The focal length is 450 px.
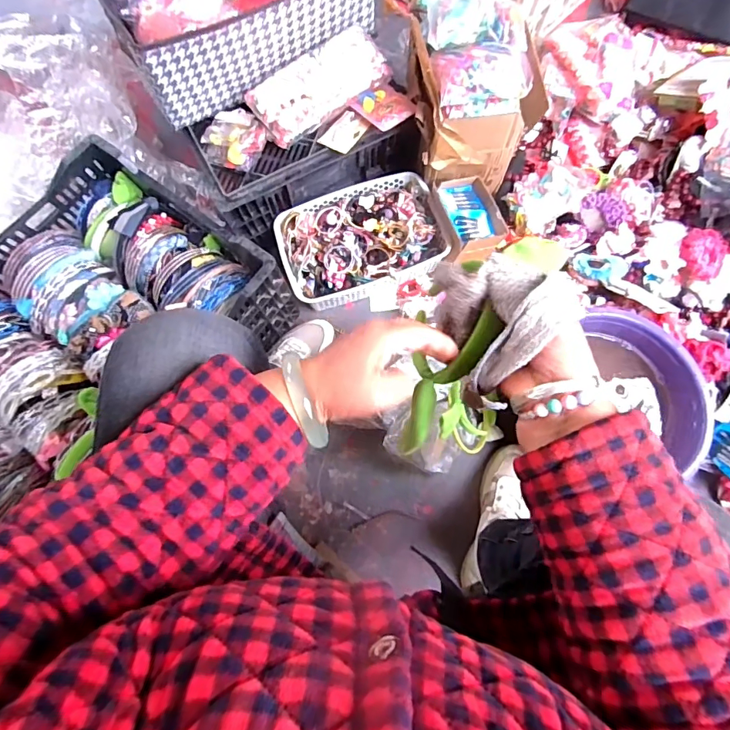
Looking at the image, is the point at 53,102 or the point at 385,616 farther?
the point at 53,102

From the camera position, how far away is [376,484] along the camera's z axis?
2.632 feet

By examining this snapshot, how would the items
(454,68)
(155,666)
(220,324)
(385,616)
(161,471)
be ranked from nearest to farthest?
(155,666) < (385,616) < (161,471) < (220,324) < (454,68)

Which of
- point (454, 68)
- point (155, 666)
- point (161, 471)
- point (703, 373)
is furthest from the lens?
point (703, 373)

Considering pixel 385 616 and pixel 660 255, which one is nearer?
pixel 385 616

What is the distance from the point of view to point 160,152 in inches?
37.45

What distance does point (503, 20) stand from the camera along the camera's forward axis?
0.606 meters

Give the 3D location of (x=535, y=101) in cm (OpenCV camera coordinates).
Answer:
(26.8, -41.8, 66.8)

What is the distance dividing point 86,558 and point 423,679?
194mm

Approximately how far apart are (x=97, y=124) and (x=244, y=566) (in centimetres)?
91.1

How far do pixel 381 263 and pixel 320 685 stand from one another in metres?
0.669

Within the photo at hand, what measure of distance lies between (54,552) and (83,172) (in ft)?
2.235

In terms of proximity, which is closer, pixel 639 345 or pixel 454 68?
pixel 454 68

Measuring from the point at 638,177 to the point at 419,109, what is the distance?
48.9 centimetres

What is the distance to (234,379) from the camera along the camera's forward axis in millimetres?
311

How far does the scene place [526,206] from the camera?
834 millimetres

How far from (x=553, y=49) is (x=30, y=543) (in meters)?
1.163

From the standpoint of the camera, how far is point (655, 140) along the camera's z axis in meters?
0.912

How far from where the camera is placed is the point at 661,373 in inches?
29.57

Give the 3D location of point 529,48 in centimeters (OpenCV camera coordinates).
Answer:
(26.1, -50.3, 66.0)

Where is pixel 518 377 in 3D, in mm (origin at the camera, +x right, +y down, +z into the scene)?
(113, 6, 337)

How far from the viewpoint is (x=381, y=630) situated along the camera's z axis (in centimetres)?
25.4

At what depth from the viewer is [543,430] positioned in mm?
326
